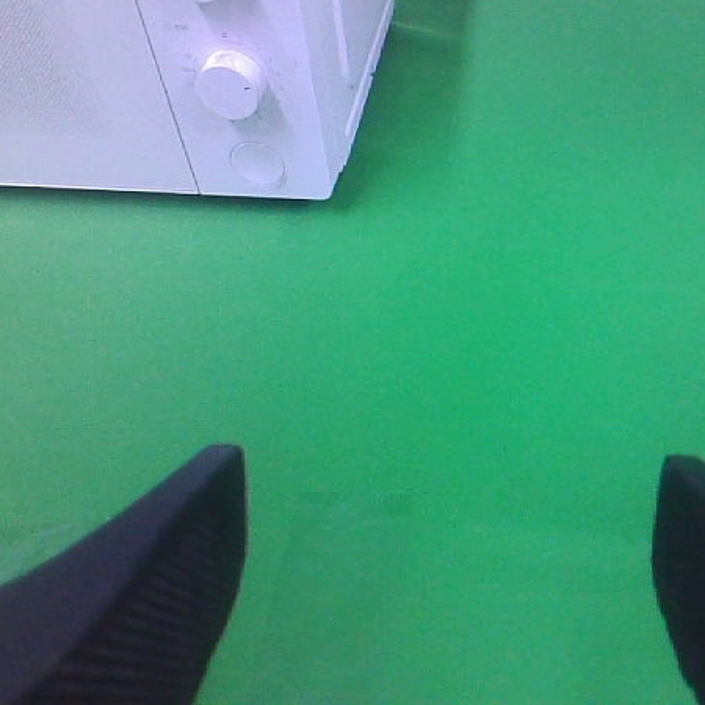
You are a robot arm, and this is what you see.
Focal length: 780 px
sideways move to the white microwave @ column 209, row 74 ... Left by 13.3cm
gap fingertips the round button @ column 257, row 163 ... 42.5cm
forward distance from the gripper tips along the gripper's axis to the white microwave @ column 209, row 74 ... 36.3cm
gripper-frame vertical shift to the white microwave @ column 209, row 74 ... Up by 3.3cm
